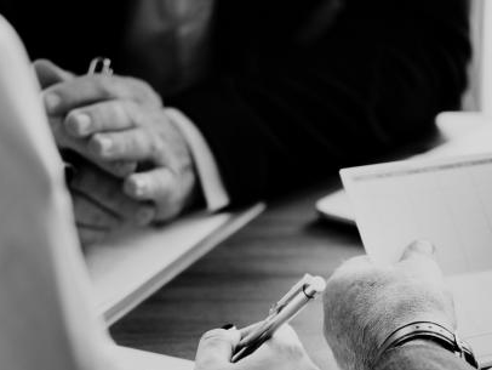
how far away is pixel (227, 351) from the camera in this shot
Measure in feet. Number only.
Answer: 3.5
quick check: pixel (121, 119) or the wristwatch seen at (432, 336) closer to cam?
Answer: wristwatch seen at (432, 336)
How far is pixel (383, 226) from where the picture was taken (feet)? Number only.
Answer: 4.0
Measure how far the wristwatch seen at (432, 336) and pixel (227, 351) are from each other. Measure in feet. Number only.
Answer: 0.5
Looking at this photo, what's the depth of pixel (215, 226) (feet)? Number only.
Answer: 4.8
What's the spatial distance between pixel (121, 119) and pixel (215, 226) (feet)? Number only.
Answer: 0.5
